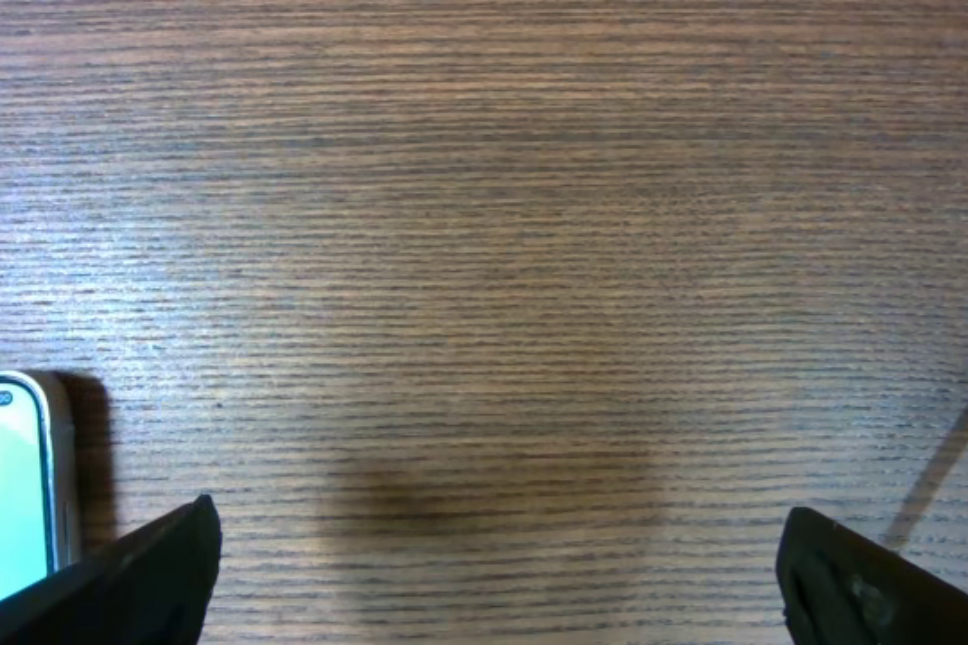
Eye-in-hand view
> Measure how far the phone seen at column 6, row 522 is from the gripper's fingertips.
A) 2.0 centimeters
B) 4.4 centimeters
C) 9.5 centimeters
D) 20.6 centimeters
C
